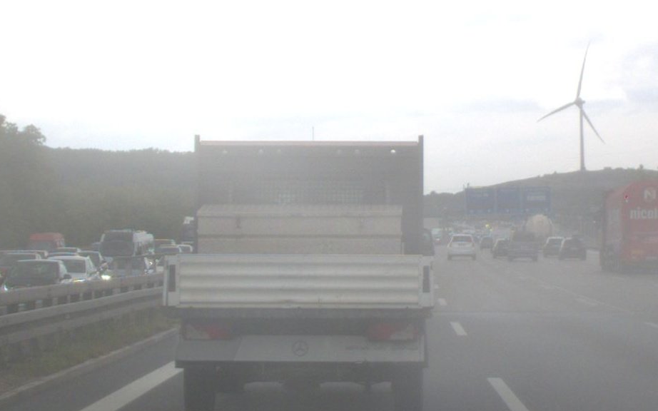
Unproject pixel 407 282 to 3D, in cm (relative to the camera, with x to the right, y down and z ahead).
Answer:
(55, 54, 1728)

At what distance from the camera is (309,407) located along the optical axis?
18554 mm

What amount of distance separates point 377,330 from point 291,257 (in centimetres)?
183

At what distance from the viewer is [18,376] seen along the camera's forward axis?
2436 centimetres

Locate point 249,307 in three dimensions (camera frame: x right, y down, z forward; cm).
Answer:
(-56, 72, 1726)

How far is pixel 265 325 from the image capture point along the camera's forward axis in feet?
57.0

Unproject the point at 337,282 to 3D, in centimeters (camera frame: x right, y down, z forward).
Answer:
(6, 54, 1728)

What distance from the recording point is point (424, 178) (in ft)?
65.8

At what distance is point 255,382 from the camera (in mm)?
18238

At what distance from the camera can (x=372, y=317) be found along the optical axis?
56.5ft

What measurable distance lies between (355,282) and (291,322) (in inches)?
21.3

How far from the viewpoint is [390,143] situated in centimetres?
2001

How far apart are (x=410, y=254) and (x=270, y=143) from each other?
1.70 meters

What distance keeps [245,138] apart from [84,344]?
847 centimetres

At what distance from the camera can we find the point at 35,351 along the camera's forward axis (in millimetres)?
27651

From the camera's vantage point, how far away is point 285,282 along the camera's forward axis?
17262mm
